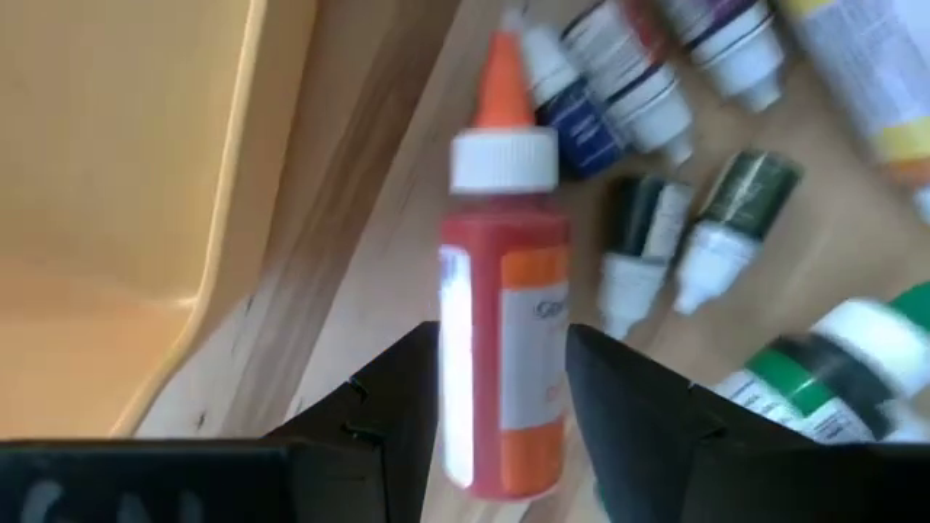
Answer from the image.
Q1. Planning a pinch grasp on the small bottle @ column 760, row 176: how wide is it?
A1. 18 millimeters

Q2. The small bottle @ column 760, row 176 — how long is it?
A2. 49 millimeters

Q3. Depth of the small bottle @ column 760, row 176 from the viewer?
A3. 126 millimeters

